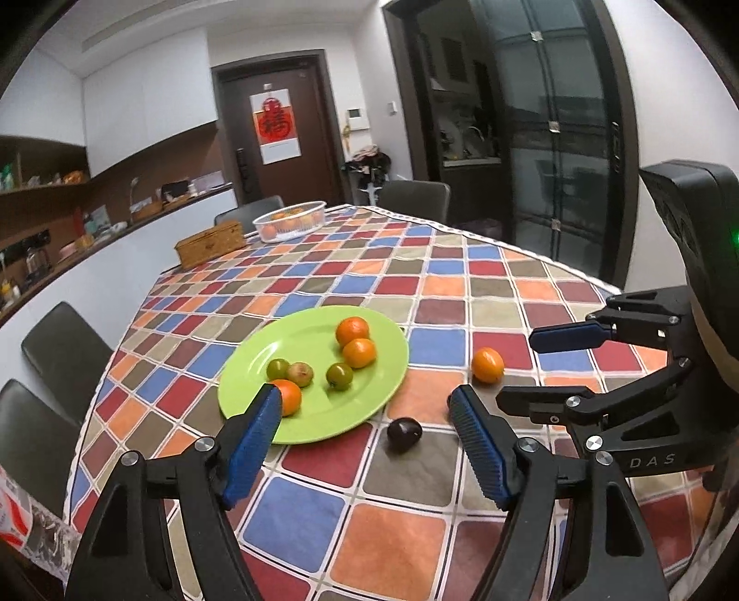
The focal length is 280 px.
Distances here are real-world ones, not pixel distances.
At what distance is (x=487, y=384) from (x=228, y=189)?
2012 mm

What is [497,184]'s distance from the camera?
2282 millimetres

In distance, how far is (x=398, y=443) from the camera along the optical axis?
20.6 cm

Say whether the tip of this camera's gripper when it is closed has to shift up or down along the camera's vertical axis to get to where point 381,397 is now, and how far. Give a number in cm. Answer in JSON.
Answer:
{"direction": "down", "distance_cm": 3.9}

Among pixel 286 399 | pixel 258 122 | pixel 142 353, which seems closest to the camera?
pixel 286 399

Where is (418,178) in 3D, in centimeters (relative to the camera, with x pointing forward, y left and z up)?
(188.9, -37.9, 99.5)

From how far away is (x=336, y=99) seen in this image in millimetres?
1896

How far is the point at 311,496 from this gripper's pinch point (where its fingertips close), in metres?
0.13

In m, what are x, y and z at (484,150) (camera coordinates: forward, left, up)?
(2.579, -1.309, 1.823)

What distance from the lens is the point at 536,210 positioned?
1224mm

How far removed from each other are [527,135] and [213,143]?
6.843 feet

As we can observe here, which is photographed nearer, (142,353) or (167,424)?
(167,424)

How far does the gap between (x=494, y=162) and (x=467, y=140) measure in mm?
499

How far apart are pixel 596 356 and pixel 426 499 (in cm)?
24.9

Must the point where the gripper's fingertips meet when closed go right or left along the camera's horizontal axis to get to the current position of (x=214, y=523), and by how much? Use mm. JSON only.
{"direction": "left", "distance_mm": 36}

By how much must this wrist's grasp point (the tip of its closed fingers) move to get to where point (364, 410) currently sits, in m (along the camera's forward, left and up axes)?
(0.106, 0.002, -0.048)

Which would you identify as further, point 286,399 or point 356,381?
point 356,381

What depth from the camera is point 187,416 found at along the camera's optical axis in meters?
0.28

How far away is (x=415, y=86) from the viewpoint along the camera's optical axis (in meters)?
1.53

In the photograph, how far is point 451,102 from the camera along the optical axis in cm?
221.8

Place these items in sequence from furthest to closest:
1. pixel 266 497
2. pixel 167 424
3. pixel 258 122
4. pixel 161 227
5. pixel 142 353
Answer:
pixel 258 122 → pixel 161 227 → pixel 142 353 → pixel 167 424 → pixel 266 497

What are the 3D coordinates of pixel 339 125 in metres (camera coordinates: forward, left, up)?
(2.012, 0.225, 1.598)

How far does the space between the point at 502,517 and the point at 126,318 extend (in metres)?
1.84

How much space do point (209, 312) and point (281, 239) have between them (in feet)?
1.42

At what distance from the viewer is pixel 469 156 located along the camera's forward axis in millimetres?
2556

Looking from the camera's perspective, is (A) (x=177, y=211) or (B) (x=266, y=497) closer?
(B) (x=266, y=497)

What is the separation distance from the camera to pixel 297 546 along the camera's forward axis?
5.91 inches
